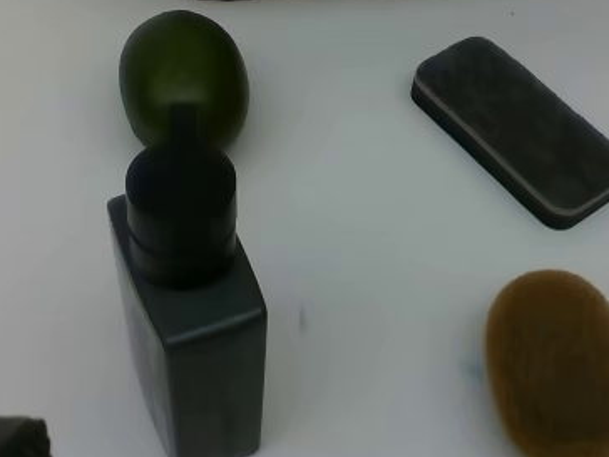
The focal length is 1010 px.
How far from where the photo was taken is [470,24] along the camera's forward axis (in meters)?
0.541

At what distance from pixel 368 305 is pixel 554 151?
11.9 centimetres

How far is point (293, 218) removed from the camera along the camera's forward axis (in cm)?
46.2

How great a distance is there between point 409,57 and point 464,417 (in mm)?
201

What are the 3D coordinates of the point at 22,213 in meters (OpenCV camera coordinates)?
(-0.124, -0.007, 0.455)

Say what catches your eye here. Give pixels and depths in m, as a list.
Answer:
- pump bottle (191,307): 0.306 m

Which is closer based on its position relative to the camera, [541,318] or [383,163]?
[541,318]

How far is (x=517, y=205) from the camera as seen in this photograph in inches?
18.64

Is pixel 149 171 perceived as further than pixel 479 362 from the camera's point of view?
No

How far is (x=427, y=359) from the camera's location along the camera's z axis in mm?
425

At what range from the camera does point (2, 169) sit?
1.535 feet

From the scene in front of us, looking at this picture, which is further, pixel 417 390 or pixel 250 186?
pixel 250 186

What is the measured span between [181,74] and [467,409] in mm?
186

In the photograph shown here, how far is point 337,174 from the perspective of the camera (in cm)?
47.8

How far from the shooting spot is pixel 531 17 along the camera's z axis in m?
0.547

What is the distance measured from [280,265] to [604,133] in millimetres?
183

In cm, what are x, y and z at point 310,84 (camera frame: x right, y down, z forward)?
(0.3, -7.3, 50.9)

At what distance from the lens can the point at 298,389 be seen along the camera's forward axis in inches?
16.31
